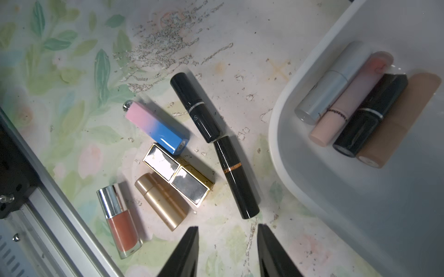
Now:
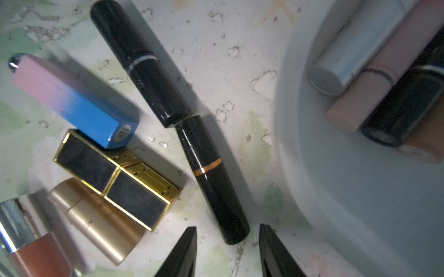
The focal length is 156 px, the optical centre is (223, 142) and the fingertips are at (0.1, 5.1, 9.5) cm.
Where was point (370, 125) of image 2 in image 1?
[336, 143]
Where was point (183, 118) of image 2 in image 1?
[218, 137]
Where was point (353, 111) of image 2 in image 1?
[322, 135]
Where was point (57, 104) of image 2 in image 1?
[148, 128]
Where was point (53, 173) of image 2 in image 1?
[132, 170]
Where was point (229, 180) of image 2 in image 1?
[246, 177]
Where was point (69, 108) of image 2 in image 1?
[153, 130]
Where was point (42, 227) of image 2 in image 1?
[124, 205]
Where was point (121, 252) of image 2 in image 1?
[175, 222]
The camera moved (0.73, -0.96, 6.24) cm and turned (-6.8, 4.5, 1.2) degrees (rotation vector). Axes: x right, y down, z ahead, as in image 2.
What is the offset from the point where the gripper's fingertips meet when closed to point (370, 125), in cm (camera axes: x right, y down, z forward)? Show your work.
In image 1: (336, 143)
Lens distortion: small
Without the rotation = (336, 143) rotated by (6.8, -4.5, -1.2) degrees = (319, 123)
Parallax in x = 319 - 370 = -51 px
Pixels from centre = 319 - 223 = 96 px
Depth = (focal length * move right - pixels from centre * move ahead) / parallax = (156 * 0.73 - 96 * 6.24) / (-51) = (113.88 - 599.04) / (-51) = -485.16 / (-51) = 9.5 cm
Right of the camera = (x - centre x) * depth / focal length = (370 - 223) * 9.5 / 156 = 9.0 cm
Down from the camera = (y - centre y) * depth / focal length = (125 - 142) * 9.5 / 156 = -1.0 cm
From the fingertips = (right, down, depth) - fingertips = (9.0, -1.0, 9.5) - (0.1, 5.1, 9.5) = (8.9, -6.1, 0.0) cm
Is that point where the fingertips would close? no
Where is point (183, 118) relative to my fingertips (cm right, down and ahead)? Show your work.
In image 1: (218, 137)
Lens distortion: small
Without the rotation = (218, 137) rotated by (6.8, -4.5, -1.2) degrees = (205, 118)
Parallax in x = 205 - 183 = 22 px
Pixels from centre = 205 - 223 = -18 px
Depth = (focal length * move right - pixels from centre * move ahead) / parallax = (156 * 0.73 - (-18) * 6.24) / 22 = (113.88 - (-112.32)) / 22 = 226.2 / 22 = 10.3 cm
Right of the camera = (x - centre x) * depth / focal length = (183 - 223) * 10.3 / 156 = -2.6 cm
Down from the camera = (y - centre y) * depth / focal length = (118 - 142) * 10.3 / 156 = -1.6 cm
From the fingertips = (right, down, depth) - fingertips = (-2.6, -1.6, 10.3) - (0.1, 5.1, 9.5) = (-2.7, -6.7, 0.8) cm
Is that point where the fingertips would close? no
